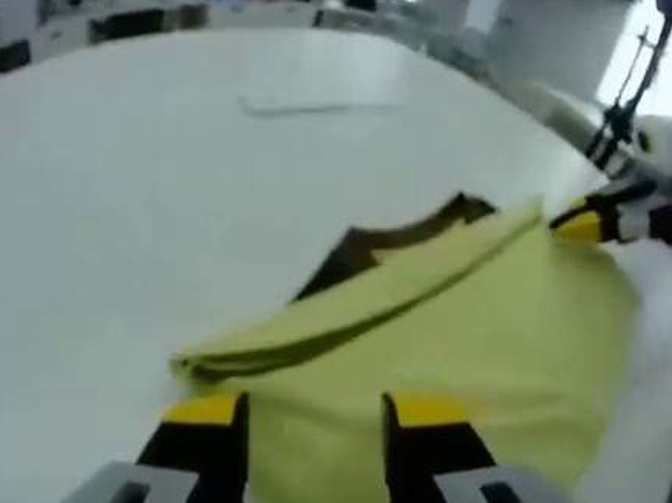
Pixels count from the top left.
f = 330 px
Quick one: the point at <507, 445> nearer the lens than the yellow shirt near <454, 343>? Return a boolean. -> True
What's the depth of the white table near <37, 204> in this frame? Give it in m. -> 0.178
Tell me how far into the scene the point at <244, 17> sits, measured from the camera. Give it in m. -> 1.720
